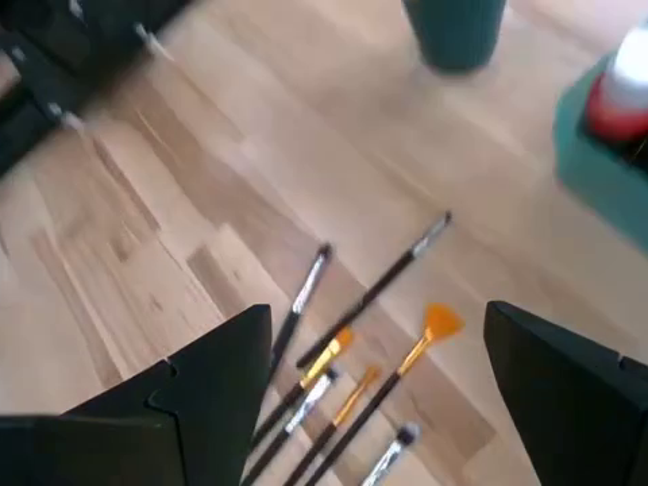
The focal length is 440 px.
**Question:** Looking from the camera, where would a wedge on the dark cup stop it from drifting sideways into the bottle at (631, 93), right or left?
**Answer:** right

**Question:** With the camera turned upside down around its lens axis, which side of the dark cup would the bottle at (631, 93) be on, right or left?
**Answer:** left

